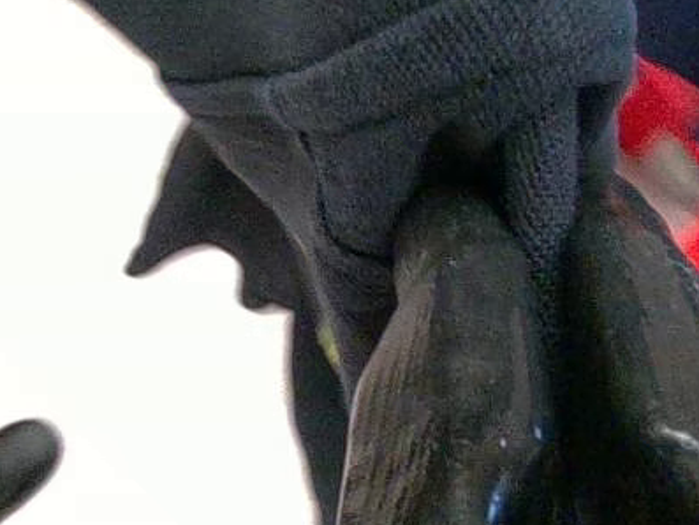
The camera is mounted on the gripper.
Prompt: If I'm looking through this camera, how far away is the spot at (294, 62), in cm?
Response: 9.2 cm

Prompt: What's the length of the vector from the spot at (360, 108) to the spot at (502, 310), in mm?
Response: 30 mm

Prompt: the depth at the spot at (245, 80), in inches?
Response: 4.2 in

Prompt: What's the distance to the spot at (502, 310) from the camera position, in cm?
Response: 6.2 cm

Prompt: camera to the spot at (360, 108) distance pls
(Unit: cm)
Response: 8.0 cm

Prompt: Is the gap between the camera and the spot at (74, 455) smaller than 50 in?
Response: yes

